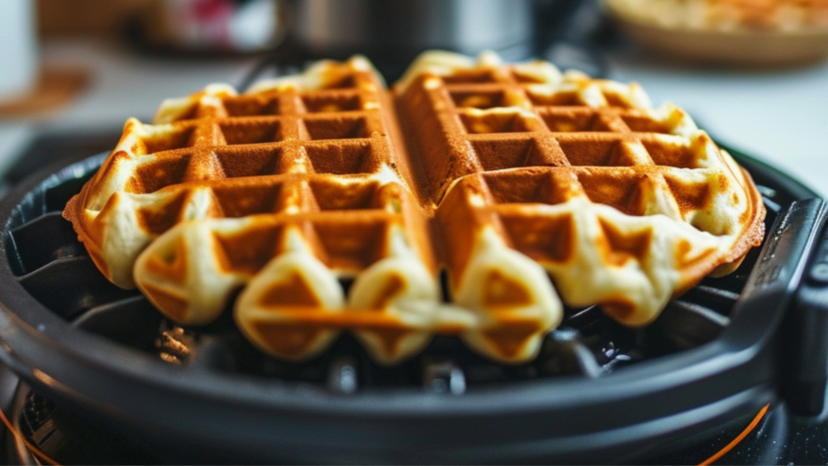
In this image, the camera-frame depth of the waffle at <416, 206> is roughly 31.2 cm.
